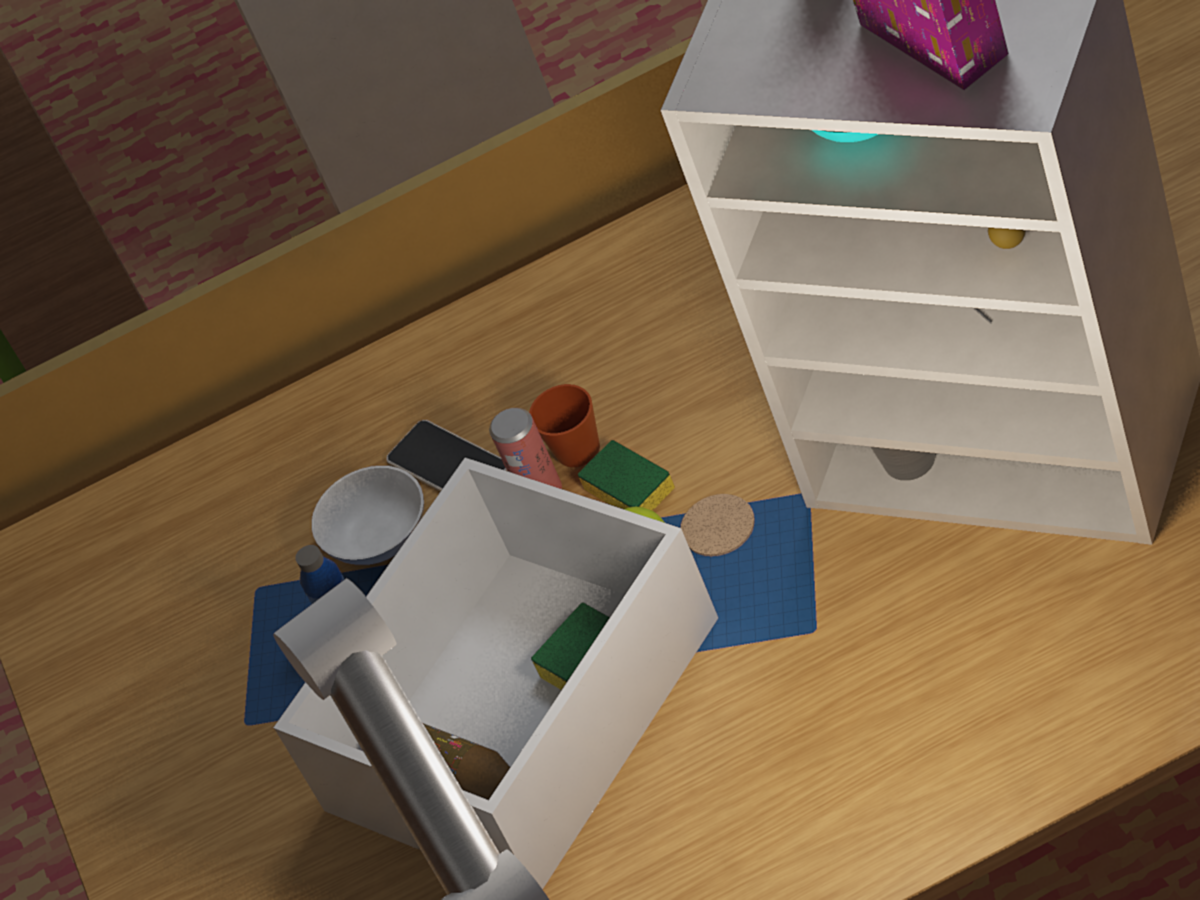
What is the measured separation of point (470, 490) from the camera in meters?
3.91

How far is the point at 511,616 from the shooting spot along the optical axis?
12.977 ft

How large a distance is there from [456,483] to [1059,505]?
686 millimetres

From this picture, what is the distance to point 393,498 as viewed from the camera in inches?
161.81

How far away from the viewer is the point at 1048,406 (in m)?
3.75

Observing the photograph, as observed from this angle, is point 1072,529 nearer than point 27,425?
Yes

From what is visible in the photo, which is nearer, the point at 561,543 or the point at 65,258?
the point at 561,543

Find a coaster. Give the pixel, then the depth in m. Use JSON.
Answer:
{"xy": [717, 524], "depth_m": 3.957}

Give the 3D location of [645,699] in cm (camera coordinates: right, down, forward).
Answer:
(5.1, 27.9, 378.4)

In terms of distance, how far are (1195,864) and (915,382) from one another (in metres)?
1.03

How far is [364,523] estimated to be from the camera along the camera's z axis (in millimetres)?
4108

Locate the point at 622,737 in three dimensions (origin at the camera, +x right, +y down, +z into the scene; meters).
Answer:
(0.025, 0.320, 3.764)

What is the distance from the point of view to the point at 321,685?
3.21 meters

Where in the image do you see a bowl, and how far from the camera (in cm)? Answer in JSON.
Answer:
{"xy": [368, 515], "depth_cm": 411.4}

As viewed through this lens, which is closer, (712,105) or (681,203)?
(712,105)

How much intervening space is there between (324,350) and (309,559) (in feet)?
1.55

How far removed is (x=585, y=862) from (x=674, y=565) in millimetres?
342

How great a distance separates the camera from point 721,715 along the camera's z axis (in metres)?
3.79

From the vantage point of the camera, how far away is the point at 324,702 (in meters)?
3.78
